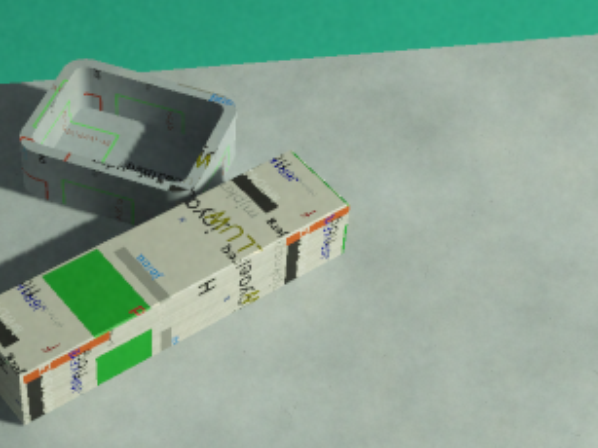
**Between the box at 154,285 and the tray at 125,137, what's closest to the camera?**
box

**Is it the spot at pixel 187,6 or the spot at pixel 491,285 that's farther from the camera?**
spot at pixel 187,6

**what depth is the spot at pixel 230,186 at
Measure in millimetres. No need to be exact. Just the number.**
803

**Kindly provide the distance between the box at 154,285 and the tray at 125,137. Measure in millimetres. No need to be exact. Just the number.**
142

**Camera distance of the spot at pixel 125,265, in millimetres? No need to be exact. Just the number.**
762

